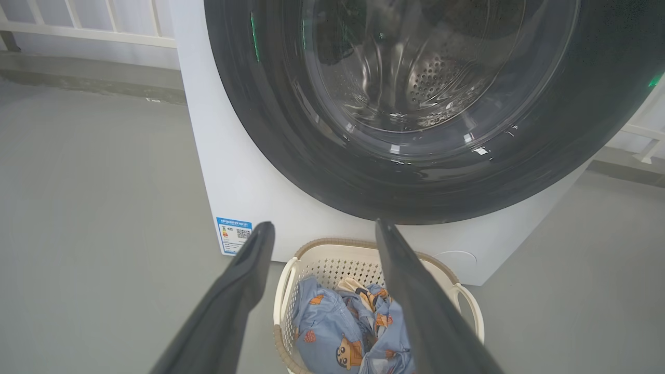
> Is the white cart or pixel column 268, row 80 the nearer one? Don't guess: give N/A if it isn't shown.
N/A
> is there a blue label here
yes
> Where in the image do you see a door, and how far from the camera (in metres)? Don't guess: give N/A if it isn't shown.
column 291, row 145, 0.34 meters
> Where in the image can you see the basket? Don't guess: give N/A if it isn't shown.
column 332, row 247
